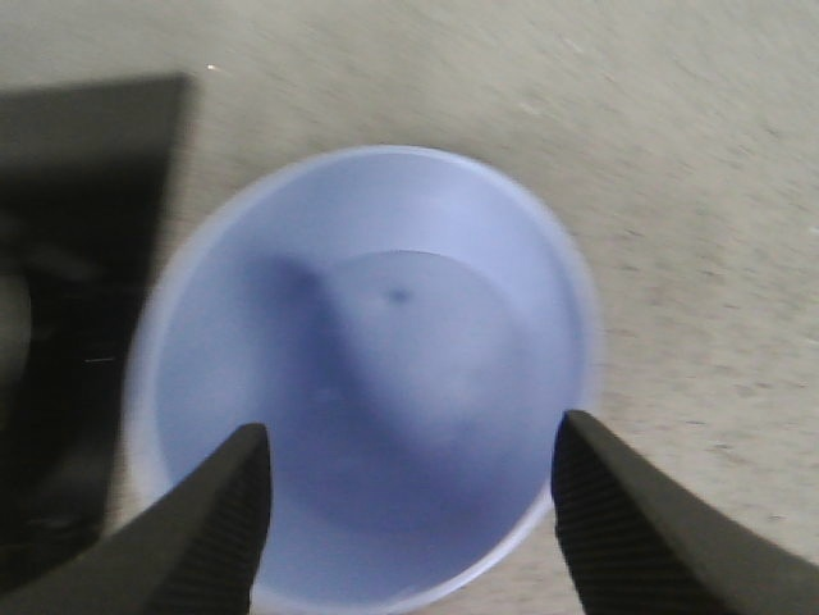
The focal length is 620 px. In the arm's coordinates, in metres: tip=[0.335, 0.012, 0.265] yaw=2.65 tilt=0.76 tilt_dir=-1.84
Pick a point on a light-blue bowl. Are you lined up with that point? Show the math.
Light-blue bowl: pixel (385, 304)
Where the gripper would land, going straight down: (485, 499)
Offset right in the picture ≈ -0.038 m
Offset up in the picture ≈ 0.081 m
Picture right, in the arm's axes = (cos(yaw), sin(yaw)) = (cos(2.65), sin(2.65)) = (-0.882, 0.472)
Picture up, in the arm's axes = (-sin(yaw), cos(yaw)) = (-0.472, -0.882)
Move = offset right * picture right + offset up * picture up = -0.038 * (-0.882, 0.472) + 0.081 * (-0.472, -0.882) = (-0.005, -0.089) m
New position = tip + move = (0.335, 0.012) + (-0.005, -0.089) = (0.330, -0.077) m
Length of the move = sqrt((-0.005)^2 + (-0.089)^2) = 0.089 m
Lined up (within 0.02 m)? 0.089 >= 0.02, so no
